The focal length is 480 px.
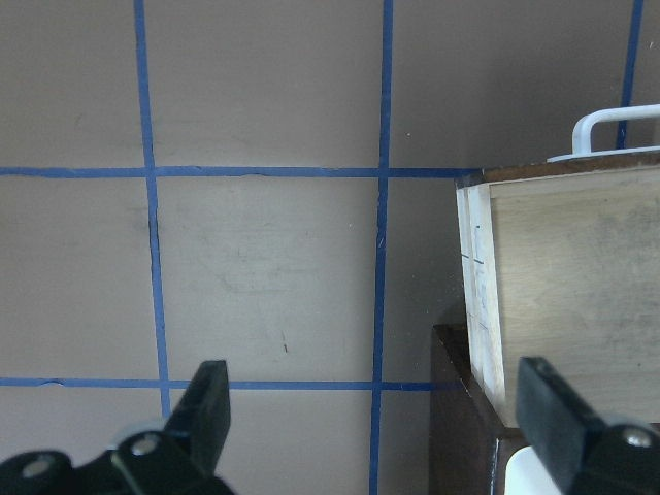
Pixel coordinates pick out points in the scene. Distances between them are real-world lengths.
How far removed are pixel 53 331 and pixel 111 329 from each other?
0.214 ft

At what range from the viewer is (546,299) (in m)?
0.394

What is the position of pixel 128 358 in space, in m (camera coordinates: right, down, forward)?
(-0.233, 0.124, 0.534)

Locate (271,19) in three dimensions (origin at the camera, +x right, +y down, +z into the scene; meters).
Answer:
(-0.064, -0.220, 0.465)

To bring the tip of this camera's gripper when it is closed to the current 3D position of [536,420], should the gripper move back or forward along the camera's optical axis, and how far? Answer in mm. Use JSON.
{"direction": "back", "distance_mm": 31}

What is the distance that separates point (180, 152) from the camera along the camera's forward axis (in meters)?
0.490

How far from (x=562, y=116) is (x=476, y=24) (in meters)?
0.125

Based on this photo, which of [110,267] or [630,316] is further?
[110,267]

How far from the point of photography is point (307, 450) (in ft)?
1.825

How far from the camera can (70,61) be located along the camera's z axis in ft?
1.550

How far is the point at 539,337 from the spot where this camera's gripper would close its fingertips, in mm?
284

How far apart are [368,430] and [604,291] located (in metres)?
0.298

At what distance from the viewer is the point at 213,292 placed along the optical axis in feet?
1.704

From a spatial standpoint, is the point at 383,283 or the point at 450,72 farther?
the point at 383,283

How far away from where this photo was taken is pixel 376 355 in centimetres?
53.4

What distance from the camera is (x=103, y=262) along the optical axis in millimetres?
513

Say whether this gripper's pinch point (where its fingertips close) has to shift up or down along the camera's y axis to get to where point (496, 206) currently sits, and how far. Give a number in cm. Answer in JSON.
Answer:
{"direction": "up", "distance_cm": 7.0}

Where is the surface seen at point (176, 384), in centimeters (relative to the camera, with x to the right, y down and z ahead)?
(-18.1, 15.5, 54.0)

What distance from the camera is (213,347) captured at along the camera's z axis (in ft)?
1.745

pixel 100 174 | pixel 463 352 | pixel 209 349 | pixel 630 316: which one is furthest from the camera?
pixel 209 349

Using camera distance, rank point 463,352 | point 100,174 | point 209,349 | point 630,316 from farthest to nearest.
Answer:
point 209,349, point 100,174, point 463,352, point 630,316

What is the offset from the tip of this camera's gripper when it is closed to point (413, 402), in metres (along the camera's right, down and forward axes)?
(0.073, 0.138, 0.386)

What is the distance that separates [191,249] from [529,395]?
43.3 cm

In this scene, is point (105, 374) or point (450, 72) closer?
point (450, 72)

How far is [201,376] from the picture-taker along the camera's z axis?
0.131 meters

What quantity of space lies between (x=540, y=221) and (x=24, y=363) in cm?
55.5

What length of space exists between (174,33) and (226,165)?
0.441 feet
